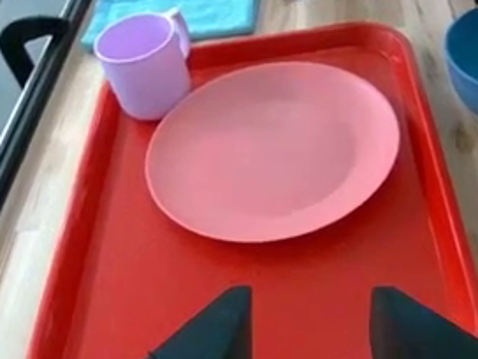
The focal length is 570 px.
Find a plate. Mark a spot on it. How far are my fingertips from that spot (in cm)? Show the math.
Where the fingertips would meet: pixel (319, 317), depth ≈ 11.0 cm
Plate: pixel (273, 150), depth ≈ 56.5 cm
Ahead = object depth - fingertip depth = 56.5 - 11.0 = 45.5 cm
Right of the fingertips ≈ -0.4 cm
Down from the fingertips ≈ -8.6 cm
Total distance = sqrt(ahead^2 + right^2 + down^2) = sqrt(45.5^2 + (-0.4)^2 + (-8.6)^2) = 46.3 cm
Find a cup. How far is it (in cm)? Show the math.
Position in the image: (141, 46)
Edge pixels: (129, 15), (173, 105)
Apparent size = sqrt((173 - 129)^2 + (105 - 15)^2) = 100 px
Actual size ≈ 10.5 cm
Distance = focal length * actual size / apparent size = 570 * 10.5 / 100 = 59.9 cm
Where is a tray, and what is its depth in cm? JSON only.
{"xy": [141, 271], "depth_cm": 50.4}
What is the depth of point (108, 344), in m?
0.464
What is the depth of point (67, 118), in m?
0.667
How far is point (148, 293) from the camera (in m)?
0.489
